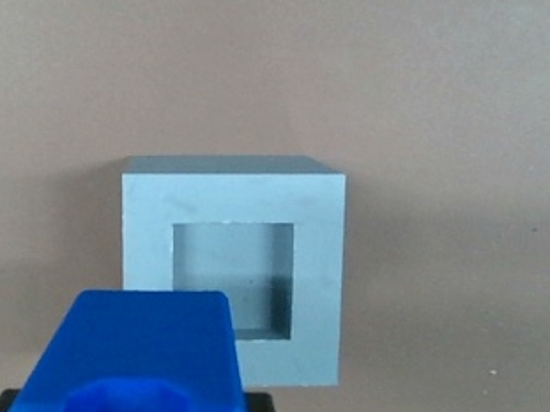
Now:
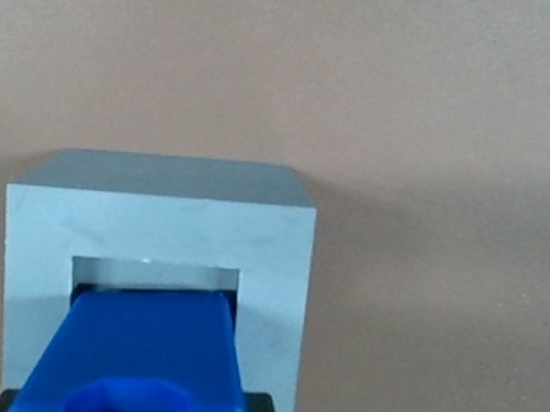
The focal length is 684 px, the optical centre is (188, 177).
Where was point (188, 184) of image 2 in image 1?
[246, 168]
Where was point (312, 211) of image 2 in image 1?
[342, 176]
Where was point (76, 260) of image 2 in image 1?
[175, 227]
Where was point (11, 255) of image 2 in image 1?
[127, 226]
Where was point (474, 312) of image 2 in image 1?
[457, 259]
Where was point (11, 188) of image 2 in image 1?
[125, 177]
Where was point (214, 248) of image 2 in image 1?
[275, 209]
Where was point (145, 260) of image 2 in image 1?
[224, 223]
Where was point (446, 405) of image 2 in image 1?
[442, 337]
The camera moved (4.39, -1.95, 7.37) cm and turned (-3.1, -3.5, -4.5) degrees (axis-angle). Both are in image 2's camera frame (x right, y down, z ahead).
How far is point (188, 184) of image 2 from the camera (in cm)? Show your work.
In image 1: (246, 168)
Lens distortion: small
Without the rotation = (246, 168) rotated by (3.1, 3.5, 4.5) degrees = (290, 137)
Parallax in x = 290 − 188 = 102 px
Pixels from centre = 290 − 188 = 102 px
Depth = (focal length × move right − pixels from centre × move ahead) / parallax = (684 × 4.39 − 102 × 7.37) / 102 = (3002.76 − 751.74) / 102 = 2251.02 / 102 = 22.1 cm
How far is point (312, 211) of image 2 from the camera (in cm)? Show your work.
In image 1: (342, 176)
Lens distortion: small
Without the rotation = (342, 176) rotated by (3.1, 3.5, 4.5) degrees = (388, 153)
Parallax in x = 388 − 312 = 76 px
Pixels from centre = 388 − 188 = 200 px
Depth = (focal length × move right − pixels from centre × move ahead) / parallax = (684 × 4.39 − 200 × 7.37) / 76 = (3002.76 − 1474) / 76 = 1528.76 / 76 = 20.1 cm
